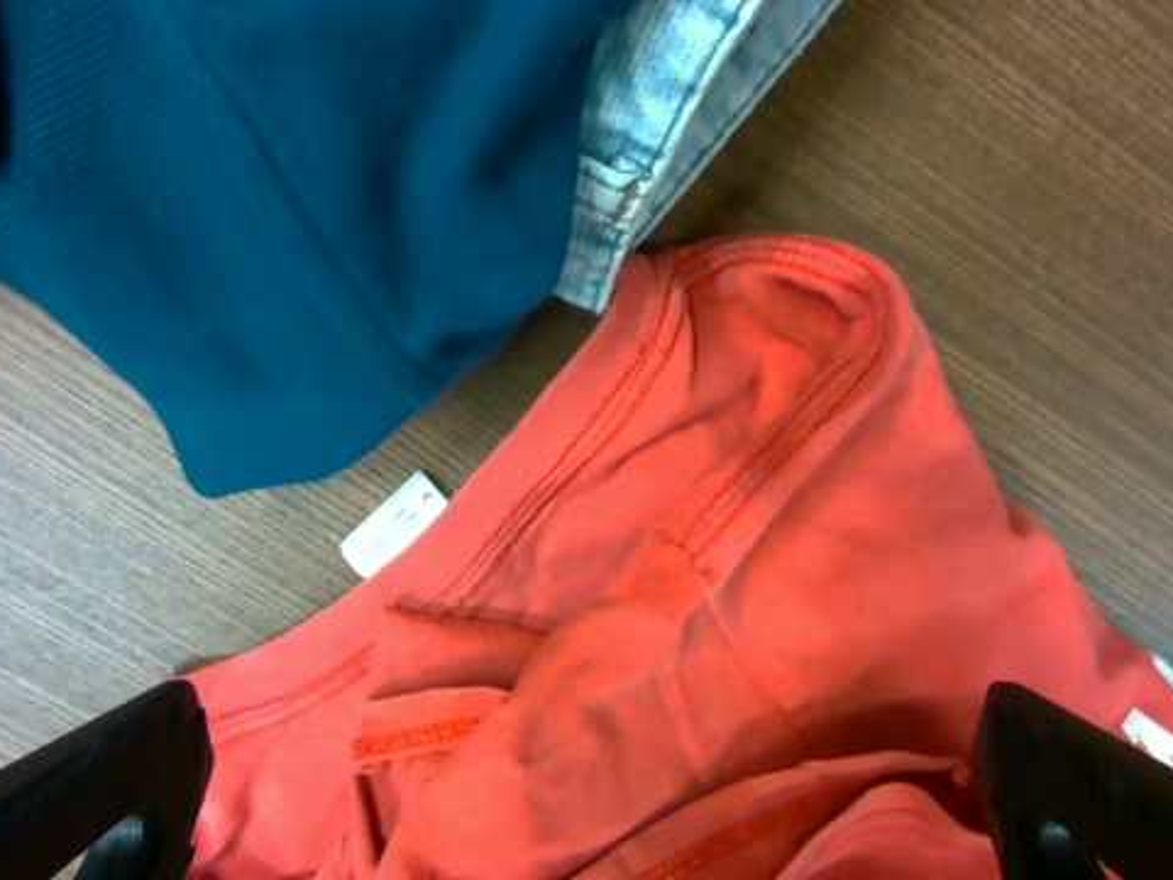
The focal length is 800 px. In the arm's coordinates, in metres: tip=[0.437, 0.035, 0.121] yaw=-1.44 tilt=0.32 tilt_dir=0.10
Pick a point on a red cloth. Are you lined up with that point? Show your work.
Red cloth: at (648, 683)
Spot straight below the gripper: (589, 506)
Offset right in the image ≈ 0.017 m
Offset up in the image ≈ -0.049 m
Image right, in the arm's axes = (cos(yaw), sin(yaw)) = (cos(-1.44), sin(-1.44)) = (0.130, -0.991)
Image up, in the arm's axes = (-sin(yaw), cos(yaw)) = (0.991, 0.130)
Move = offset right × image right + offset up × image up = 0.017 × (0.130, -0.991) + (-0.049) × (0.991, 0.130) = (-0.046, -0.023) m
Target = tip + move = (0.437, 0.035) + (-0.046, -0.023) = (0.391, 0.012) m
Distance to move = √((-0.046)² + (-0.023)²) = 0.051 m
Lined up (within 0.02 m)? 0.051 ≥ 0.02, so no
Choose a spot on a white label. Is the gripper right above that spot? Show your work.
White label: at (414, 504)
Spot straight below the gripper: (589, 506)
Offset right in the image ≈ -0.050 m
Offset up in the image ≈ -0.003 m
Image right, in the arm's axes = (cos(yaw), sin(yaw)) = (cos(-1.44), sin(-1.44)) = (0.130, -0.991)
Image up, in the arm's axes = (-sin(yaw), cos(yaw)) = (0.991, 0.130)
Move = offset right × image right + offset up × image up = -0.050 × (0.130, -0.991) + (-0.003) × (0.991, 0.130) = (-0.009, 0.049) m
Target = tip + move = (0.437, 0.035) + (-0.009, 0.049) = (0.428, 0.084) m
Distance to move = √((-0.009)² + 0.049²) = 0.050 m
Lined up (within 0.02 m)? 0.050 ≥ 0.02, so no
